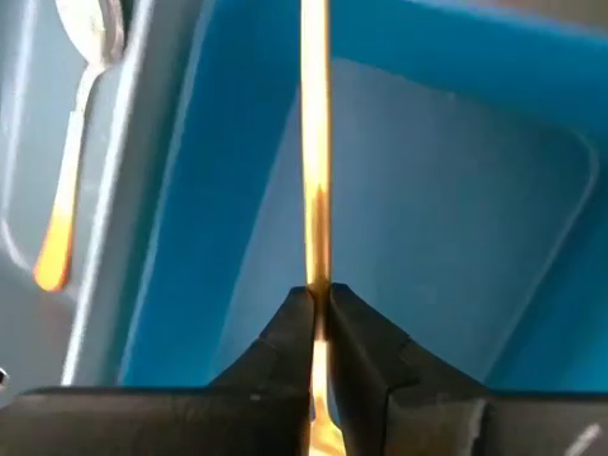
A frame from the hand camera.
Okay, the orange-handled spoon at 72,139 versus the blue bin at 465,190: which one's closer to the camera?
the blue bin
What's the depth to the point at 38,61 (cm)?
19 centimetres
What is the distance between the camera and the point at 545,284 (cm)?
15 centimetres
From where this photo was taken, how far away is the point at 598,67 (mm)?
86 millimetres
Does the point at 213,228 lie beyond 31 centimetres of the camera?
no
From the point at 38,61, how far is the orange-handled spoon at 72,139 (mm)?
40 millimetres
